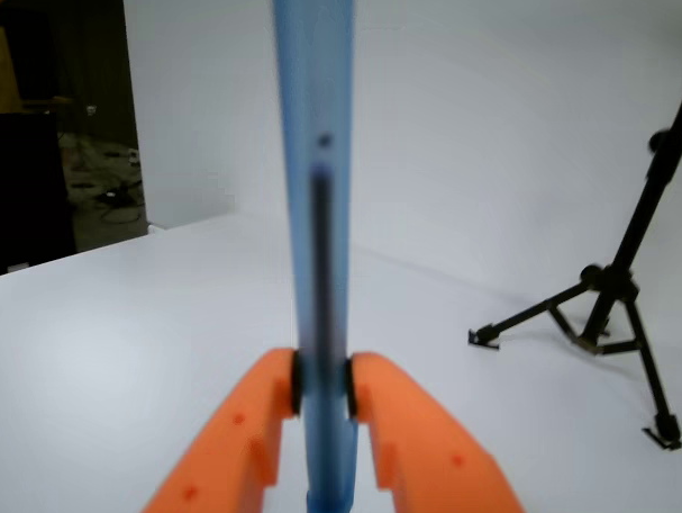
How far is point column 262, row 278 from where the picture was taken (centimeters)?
48.8 centimeters
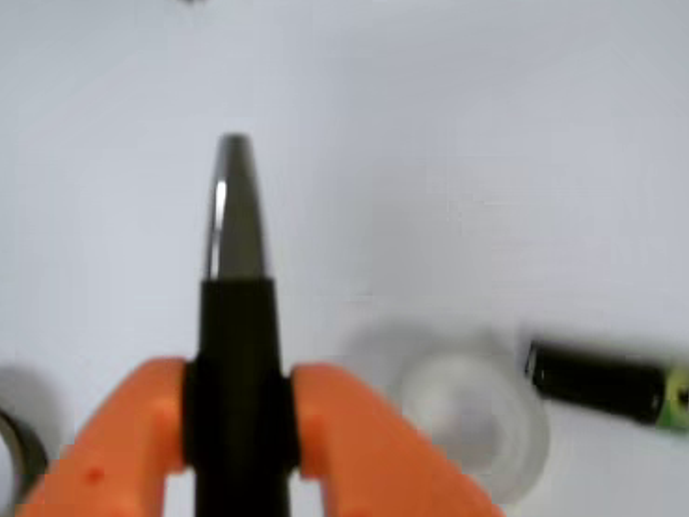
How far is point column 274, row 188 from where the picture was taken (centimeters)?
23.5 centimeters
